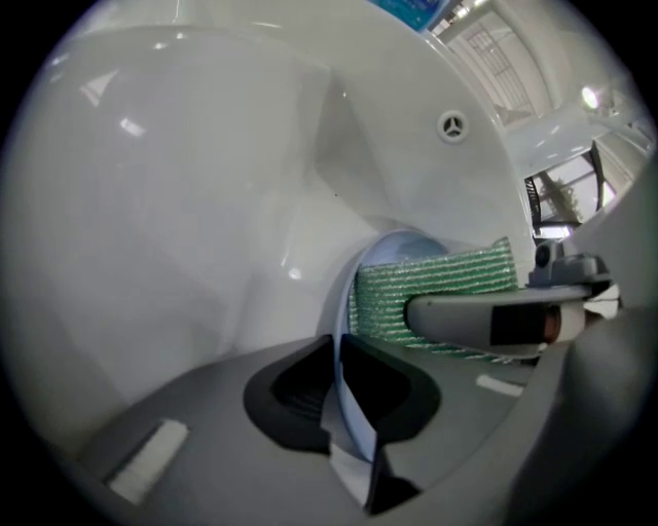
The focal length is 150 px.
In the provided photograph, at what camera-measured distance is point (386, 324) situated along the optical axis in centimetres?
10.2

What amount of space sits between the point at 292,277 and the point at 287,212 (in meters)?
0.047

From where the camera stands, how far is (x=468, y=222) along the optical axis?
14.7cm

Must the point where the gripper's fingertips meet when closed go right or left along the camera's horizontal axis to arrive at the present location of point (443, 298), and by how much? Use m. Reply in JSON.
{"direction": "right", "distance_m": 0.056}

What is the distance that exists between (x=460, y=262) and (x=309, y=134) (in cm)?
14.7

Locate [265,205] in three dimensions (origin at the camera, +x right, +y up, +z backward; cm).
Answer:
(-4.4, 3.7, -9.6)

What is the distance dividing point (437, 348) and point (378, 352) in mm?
69

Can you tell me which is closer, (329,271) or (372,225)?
(329,271)

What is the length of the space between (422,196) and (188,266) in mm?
197

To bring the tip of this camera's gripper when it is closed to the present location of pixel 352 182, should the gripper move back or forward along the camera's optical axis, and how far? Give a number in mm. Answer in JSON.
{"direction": "forward", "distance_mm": 23}

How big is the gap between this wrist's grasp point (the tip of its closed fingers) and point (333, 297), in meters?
0.031

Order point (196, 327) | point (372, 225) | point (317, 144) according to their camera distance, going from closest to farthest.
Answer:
point (196, 327), point (317, 144), point (372, 225)

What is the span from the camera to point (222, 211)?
77 millimetres

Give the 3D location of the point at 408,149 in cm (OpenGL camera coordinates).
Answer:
(6.5, 9.4, -10.5)

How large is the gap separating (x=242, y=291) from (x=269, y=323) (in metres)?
0.027

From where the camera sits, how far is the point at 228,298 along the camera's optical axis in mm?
79

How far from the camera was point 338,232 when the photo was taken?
0.133 meters

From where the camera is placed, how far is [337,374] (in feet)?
0.320

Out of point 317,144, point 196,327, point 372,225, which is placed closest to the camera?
point 196,327

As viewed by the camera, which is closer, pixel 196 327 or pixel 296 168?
pixel 196 327

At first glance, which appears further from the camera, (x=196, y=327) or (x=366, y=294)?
(x=366, y=294)

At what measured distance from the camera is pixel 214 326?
72 millimetres

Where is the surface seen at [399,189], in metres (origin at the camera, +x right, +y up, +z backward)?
(0.067, 0.072, -0.138)

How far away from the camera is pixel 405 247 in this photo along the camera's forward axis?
16.5 centimetres

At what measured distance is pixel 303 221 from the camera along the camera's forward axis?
4.50 inches

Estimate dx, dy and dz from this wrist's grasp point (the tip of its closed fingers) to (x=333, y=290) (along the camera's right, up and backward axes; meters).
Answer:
(-0.006, 0.029, -0.020)

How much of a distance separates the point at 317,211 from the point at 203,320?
109mm
